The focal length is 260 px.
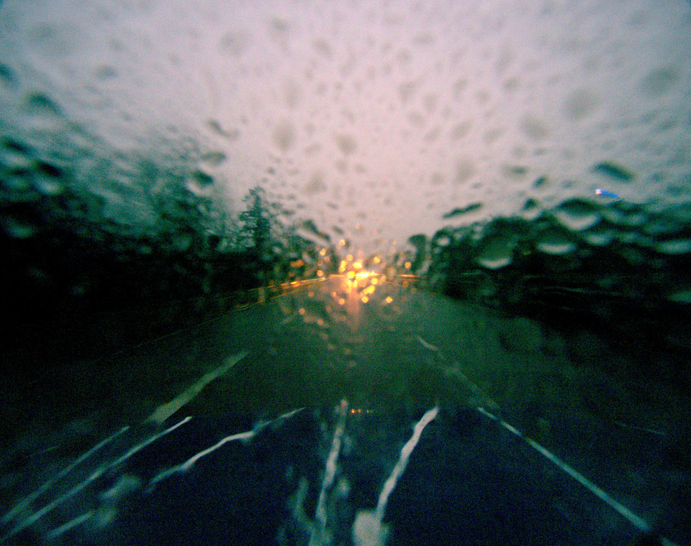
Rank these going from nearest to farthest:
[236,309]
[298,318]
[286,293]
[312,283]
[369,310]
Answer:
[298,318]
[369,310]
[236,309]
[286,293]
[312,283]

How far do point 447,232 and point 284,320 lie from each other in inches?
2723

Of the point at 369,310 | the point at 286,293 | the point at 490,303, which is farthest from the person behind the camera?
the point at 286,293

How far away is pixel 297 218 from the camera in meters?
66.6

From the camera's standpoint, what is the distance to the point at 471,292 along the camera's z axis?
1334cm

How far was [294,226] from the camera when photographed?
6624cm

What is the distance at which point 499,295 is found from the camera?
11.0 meters

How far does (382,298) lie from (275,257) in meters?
47.0

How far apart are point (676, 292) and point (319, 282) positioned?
151ft

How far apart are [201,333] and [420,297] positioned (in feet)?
40.1

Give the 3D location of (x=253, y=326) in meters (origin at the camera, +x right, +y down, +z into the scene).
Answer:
(-3.14, 1.83, 8.91)

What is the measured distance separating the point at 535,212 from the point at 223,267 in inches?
2634

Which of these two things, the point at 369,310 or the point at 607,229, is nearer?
the point at 369,310

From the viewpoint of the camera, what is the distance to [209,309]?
11426mm

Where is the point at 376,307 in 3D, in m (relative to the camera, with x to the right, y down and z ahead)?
(1.45, 1.63, 12.39)

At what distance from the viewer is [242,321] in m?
10.1

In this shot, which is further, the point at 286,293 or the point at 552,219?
the point at 552,219

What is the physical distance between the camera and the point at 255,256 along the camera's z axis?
49.8 metres

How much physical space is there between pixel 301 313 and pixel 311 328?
10.6ft

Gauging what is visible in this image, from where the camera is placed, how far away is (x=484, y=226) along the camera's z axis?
64.9m

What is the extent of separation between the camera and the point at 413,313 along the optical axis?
1029 centimetres

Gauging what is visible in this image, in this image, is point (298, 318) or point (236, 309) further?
point (236, 309)

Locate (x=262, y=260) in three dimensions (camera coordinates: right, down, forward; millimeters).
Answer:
(-14520, -2122, 45539)
